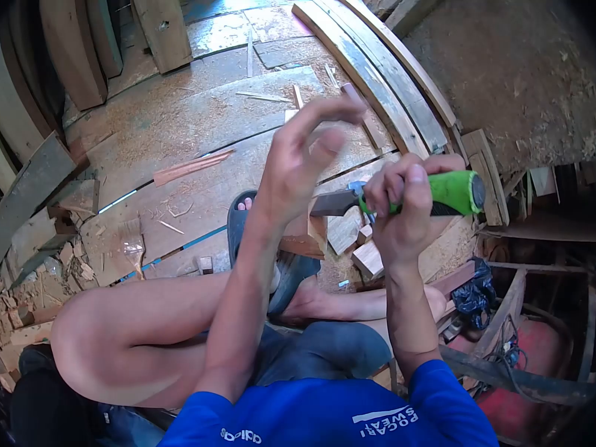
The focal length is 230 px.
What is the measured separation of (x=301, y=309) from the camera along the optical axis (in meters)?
0.52

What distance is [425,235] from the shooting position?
161 millimetres

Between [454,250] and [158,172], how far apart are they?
40.01 inches

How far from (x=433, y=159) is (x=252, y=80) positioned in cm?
59.1

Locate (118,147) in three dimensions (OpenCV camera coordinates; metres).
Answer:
(-0.470, -0.202, 0.442)

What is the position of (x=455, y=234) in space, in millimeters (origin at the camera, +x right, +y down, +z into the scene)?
(618, 44, 740)

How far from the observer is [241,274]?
0.23 m

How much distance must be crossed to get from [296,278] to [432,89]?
805 millimetres

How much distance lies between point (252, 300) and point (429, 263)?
65.7cm

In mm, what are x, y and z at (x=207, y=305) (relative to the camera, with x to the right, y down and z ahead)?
(-130, 119, 298)

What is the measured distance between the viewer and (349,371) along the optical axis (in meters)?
0.42

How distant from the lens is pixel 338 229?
2.019 feet

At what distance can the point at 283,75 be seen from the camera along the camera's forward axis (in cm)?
58.0

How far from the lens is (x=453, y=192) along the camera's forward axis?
0.13 metres

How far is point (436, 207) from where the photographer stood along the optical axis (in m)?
0.14

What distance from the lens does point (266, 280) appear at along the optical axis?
0.809 feet

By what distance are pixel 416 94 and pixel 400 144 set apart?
200mm
